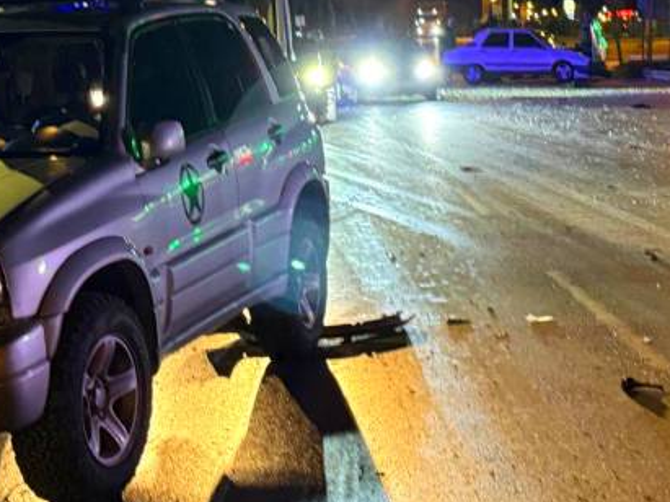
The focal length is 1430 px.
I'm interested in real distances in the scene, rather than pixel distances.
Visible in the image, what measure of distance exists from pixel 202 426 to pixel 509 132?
660 inches

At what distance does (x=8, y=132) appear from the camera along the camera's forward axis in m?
6.17

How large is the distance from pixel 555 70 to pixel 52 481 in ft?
121

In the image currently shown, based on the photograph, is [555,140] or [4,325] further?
[555,140]

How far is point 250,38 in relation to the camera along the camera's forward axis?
7562 mm

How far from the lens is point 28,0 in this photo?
7.16 meters

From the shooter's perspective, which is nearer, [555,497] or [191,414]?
[555,497]

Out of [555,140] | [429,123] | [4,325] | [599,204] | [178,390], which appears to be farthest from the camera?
[429,123]

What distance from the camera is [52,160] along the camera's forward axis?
18.3 feet

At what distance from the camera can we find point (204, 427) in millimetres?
6604

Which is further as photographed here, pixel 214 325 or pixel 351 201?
pixel 351 201

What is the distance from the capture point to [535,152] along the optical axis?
19350mm

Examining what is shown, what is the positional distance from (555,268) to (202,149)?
4701mm

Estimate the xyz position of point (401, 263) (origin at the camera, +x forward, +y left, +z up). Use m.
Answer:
(10.82, -0.51, -0.09)

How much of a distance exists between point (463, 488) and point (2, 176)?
7.06 feet

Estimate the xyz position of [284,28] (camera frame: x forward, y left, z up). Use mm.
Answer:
(18663, 667, 2928)

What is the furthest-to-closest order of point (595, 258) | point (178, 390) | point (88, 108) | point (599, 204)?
point (599, 204)
point (595, 258)
point (178, 390)
point (88, 108)

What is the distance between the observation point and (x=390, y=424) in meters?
6.57

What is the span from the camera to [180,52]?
6.75 metres

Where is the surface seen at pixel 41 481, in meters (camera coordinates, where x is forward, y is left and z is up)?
(5.28, 1.07, -0.84)

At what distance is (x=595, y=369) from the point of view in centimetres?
751

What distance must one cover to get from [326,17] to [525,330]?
64638 mm

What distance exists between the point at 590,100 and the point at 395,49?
16.3 ft
